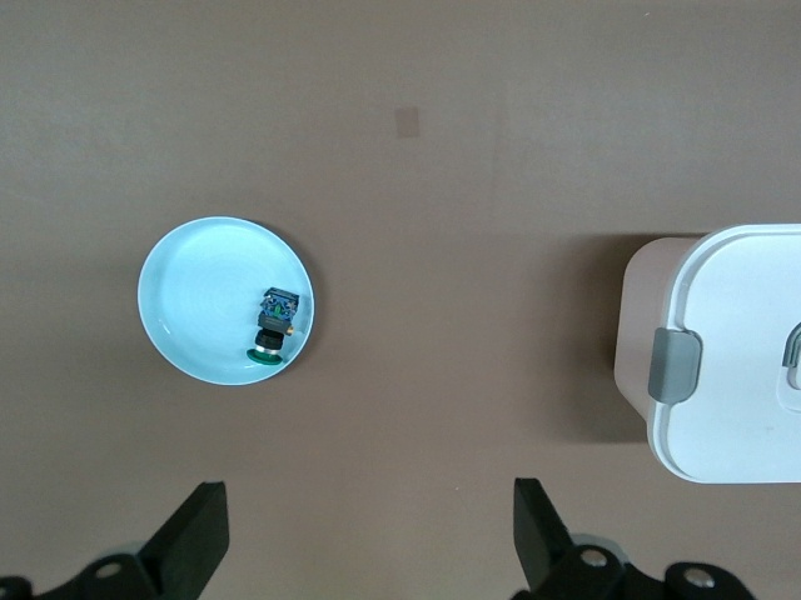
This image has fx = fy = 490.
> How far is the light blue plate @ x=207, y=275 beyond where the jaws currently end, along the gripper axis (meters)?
0.36 meters
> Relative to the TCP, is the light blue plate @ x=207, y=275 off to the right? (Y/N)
N
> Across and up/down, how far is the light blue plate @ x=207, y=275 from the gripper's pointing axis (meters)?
0.20 meters left, 0.06 meters up
